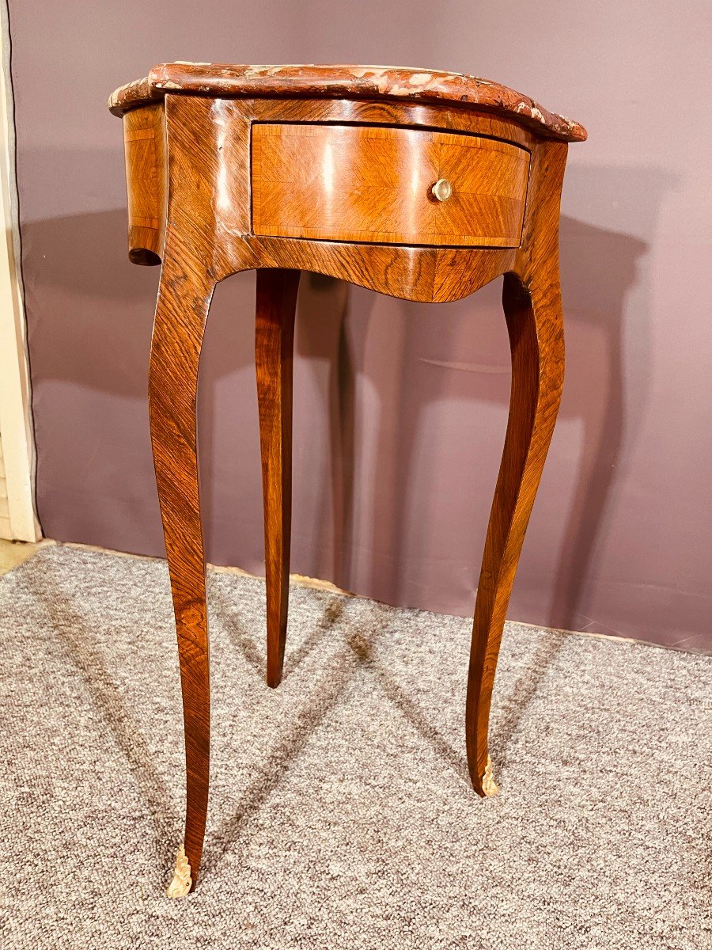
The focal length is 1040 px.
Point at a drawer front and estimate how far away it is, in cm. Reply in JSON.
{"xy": [386, 186], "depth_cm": 86.7}
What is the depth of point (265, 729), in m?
1.324
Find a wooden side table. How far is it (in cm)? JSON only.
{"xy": [365, 228], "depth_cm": 87.7}
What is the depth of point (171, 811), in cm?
116.6
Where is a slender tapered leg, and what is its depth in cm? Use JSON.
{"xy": [182, 523], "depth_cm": 96.3}
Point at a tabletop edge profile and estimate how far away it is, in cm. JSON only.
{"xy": [343, 89], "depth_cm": 82.5}
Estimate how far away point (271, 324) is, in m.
1.258
